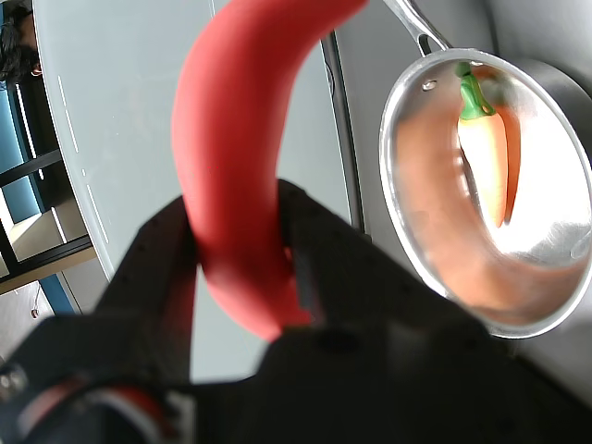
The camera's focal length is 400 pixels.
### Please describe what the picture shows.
A dark gripper holds a curved red object above a pale surface, beside a shiny metal pan containing an orange vegetable-like item with a green top.

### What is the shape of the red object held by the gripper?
It is elongated and curved.

### which one is more distant the point @ x=487, y=157 or pixel x=53, y=282
Reply in plain English.
That would be pixel x=53, y=282.

### the depth at pixel x=325, y=156 (m)? Reply in plain English.
The depth is 0.554 m.

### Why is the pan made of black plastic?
It is not; it appears to be shiny, silver-coloured metal.

### Range to pixel x=388, y=62 (m)? Reply in plain English.
Close to 0.409 m.

### How far is the pan @ x=408, y=230 from where the picture was taken (m)? Reply in plain English.
0.352 m.

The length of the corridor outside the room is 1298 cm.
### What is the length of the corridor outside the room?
1298 cm.

